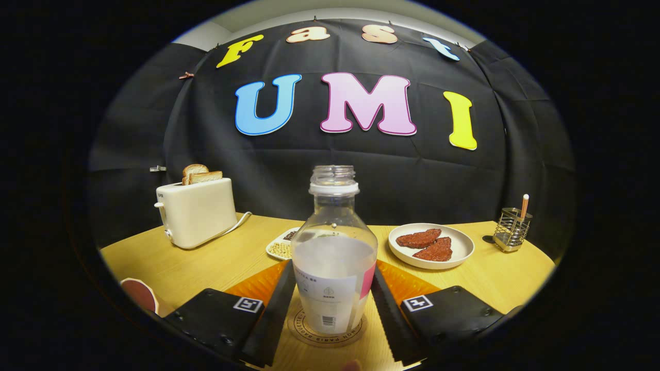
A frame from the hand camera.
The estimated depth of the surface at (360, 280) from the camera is 97 mm.
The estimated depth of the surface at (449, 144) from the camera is 489 mm.
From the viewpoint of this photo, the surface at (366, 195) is 562 mm away.
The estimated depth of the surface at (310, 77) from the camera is 496 mm.
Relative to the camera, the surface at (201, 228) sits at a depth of 288 mm.
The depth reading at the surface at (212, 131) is 587 mm.
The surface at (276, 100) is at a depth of 530 mm.
